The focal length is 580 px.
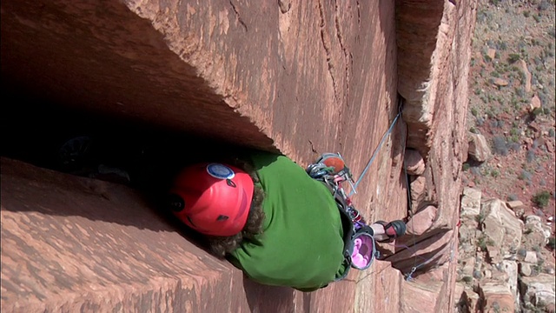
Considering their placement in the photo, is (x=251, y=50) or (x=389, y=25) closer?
(x=251, y=50)

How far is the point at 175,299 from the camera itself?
1483 mm

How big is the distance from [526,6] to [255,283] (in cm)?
2648

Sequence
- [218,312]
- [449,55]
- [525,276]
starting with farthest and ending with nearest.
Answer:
[525,276], [449,55], [218,312]

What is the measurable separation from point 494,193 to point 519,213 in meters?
2.56

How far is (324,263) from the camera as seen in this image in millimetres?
2236

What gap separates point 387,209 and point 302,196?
395 cm

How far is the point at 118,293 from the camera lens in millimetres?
1206

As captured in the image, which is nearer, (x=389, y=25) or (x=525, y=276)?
(x=389, y=25)

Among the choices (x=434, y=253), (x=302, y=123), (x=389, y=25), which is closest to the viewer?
(x=302, y=123)

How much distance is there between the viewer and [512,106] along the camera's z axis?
70.5 feet

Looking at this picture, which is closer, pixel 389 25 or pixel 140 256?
pixel 140 256

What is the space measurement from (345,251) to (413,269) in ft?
18.6

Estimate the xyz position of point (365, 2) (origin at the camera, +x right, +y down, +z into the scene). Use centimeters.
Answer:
(48, -85, 317)

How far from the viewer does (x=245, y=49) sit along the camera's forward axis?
5.27 ft

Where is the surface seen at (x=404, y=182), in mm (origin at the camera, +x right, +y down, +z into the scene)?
(1474, 299, 6719)

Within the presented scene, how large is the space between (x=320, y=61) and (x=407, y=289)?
503cm

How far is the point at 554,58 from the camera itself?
23.8m

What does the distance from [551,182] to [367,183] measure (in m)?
18.4

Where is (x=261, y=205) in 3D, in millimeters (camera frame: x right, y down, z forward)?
(-55, 169, 1981)

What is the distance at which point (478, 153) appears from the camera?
19.5 meters

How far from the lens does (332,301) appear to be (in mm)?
3441

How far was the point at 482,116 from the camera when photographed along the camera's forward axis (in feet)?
70.1
